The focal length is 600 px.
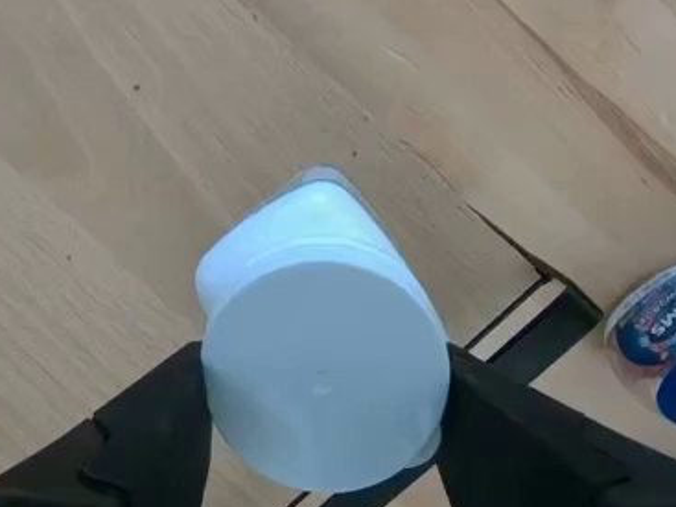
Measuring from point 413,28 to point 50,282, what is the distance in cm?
21.2

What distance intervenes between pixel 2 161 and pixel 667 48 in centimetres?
29.8

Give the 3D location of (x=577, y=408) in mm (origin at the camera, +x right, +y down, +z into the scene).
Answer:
(130, 85, 343)

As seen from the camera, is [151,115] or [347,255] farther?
[151,115]

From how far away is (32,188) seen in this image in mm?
167

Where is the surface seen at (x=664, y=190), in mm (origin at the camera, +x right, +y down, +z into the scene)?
(162, -31, 318)

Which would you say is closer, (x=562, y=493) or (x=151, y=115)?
(x=562, y=493)

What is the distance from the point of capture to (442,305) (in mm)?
174

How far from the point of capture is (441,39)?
300 millimetres

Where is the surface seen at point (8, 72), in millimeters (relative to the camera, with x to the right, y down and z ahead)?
(-94, -51, 160)

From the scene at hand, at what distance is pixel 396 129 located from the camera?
0.31 meters

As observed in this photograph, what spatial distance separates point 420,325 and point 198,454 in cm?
3.9

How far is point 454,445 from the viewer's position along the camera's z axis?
0.306ft

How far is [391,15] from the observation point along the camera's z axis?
0.30m

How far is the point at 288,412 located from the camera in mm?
92

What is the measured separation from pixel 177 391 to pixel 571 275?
0.28 meters

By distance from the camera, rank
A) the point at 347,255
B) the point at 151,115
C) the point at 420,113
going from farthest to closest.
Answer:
1. the point at 420,113
2. the point at 151,115
3. the point at 347,255

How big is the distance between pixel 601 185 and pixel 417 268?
0.609ft

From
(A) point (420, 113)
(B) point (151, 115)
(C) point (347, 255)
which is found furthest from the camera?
(A) point (420, 113)

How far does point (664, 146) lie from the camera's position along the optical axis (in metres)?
0.31

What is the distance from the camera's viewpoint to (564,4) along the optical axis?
0.978ft

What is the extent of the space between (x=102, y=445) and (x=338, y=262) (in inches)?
1.60

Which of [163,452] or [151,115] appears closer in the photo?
[163,452]
